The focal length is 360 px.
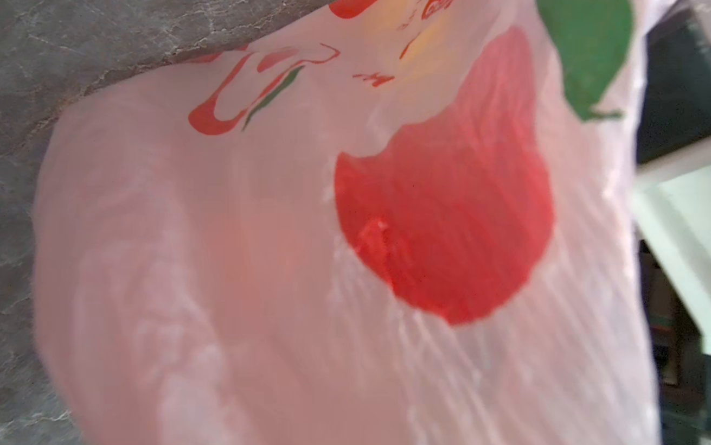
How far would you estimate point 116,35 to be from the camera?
0.258 m

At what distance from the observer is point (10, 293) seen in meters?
0.227

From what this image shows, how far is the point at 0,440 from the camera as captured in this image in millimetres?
216

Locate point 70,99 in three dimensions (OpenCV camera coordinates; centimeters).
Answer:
(-16.6, -6.8, 24.8)

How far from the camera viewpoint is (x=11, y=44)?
0.812 feet

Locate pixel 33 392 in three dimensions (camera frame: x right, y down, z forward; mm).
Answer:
(-166, 83, 222)

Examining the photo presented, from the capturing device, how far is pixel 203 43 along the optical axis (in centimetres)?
26.7

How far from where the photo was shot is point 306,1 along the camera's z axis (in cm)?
28.5

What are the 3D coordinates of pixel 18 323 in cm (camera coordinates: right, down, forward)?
(-17.6, 5.0, 22.6)

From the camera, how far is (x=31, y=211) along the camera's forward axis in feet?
0.772

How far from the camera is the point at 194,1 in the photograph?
0.887ft

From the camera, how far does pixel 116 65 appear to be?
25.5 centimetres
